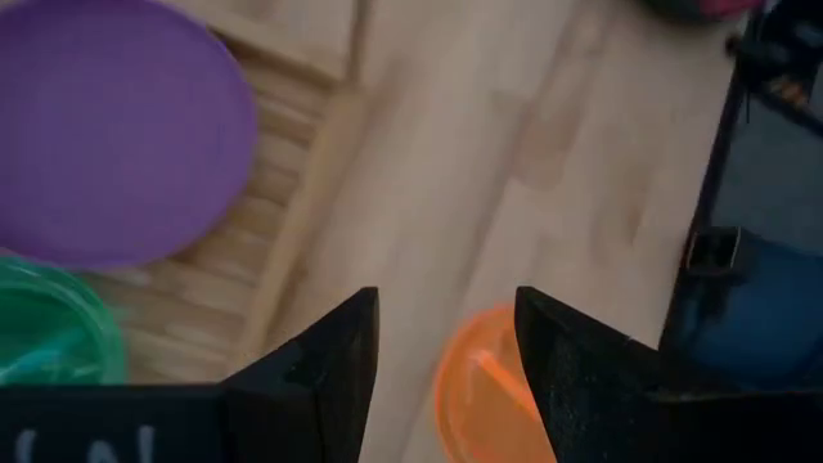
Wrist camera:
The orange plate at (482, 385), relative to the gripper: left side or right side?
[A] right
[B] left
[A] right
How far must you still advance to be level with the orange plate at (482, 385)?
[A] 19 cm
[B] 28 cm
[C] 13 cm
[A] 19 cm
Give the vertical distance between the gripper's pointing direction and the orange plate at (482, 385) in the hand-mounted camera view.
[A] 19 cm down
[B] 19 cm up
[A] 19 cm down
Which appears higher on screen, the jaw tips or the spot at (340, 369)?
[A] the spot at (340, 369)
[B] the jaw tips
[B] the jaw tips
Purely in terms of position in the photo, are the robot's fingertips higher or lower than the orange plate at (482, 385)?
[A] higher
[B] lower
[A] higher
